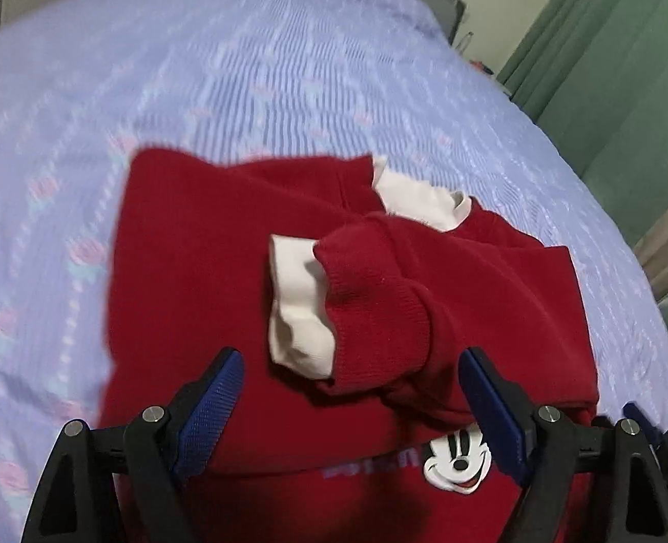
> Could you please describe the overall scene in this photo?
A red garment with white cuffs and a white collar lies partly folded on a bed with a pale blue patterned cover. Two dark gripper fingers with blue pads reach in from the bottom of the view, and a green curtain hangs in the background.
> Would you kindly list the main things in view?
Red garment, patterned bedcover, green curtain, gripper fingers
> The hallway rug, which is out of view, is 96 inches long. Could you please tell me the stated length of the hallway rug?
96 inches
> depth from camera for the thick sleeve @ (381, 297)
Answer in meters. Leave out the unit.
0.125
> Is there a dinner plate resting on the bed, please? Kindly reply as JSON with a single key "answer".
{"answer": "no"}
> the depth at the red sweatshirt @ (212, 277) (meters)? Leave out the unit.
0.139
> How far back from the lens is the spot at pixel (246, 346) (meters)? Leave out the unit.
0.131
